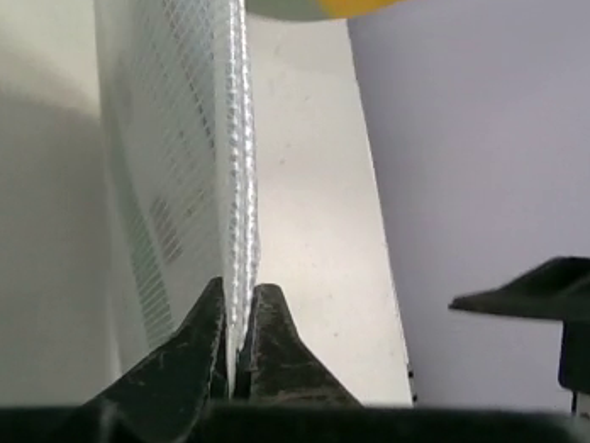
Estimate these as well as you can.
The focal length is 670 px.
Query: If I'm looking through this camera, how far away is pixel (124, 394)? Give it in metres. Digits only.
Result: 0.083
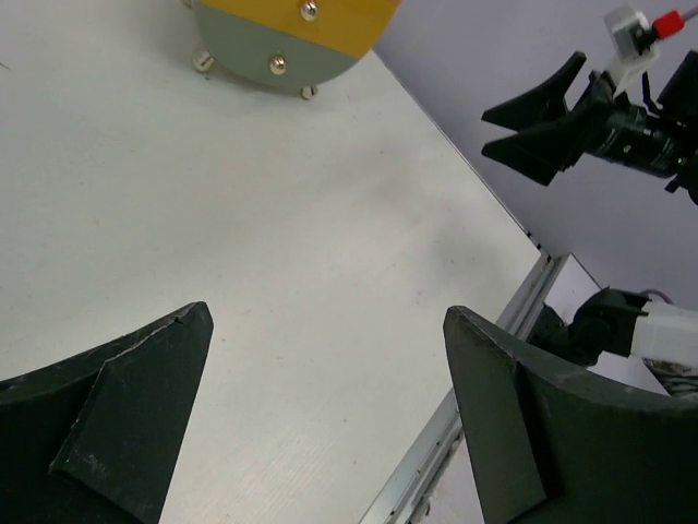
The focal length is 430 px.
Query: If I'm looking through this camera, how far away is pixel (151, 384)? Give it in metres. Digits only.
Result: 0.107
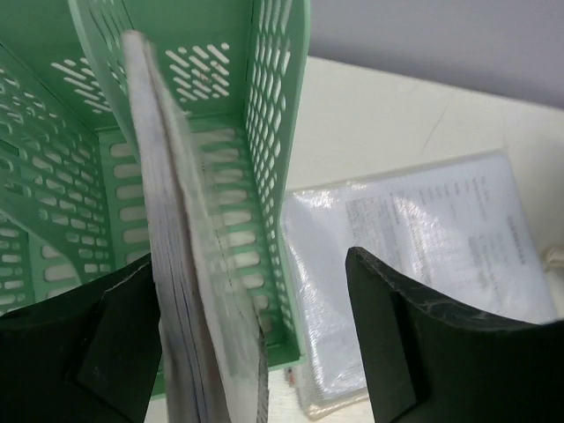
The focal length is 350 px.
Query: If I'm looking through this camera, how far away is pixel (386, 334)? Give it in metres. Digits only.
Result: 0.096
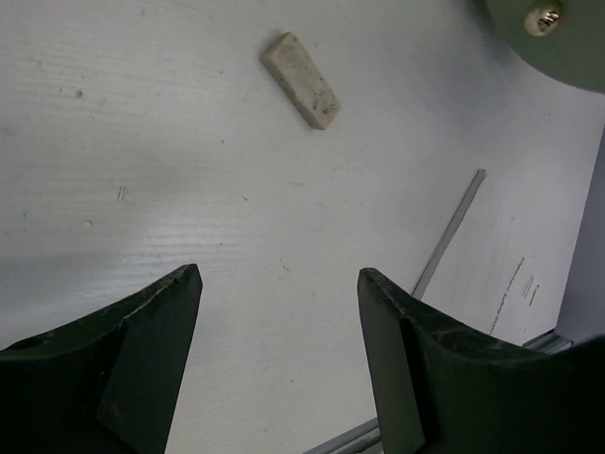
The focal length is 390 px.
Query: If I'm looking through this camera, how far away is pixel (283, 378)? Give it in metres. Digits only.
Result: 0.270
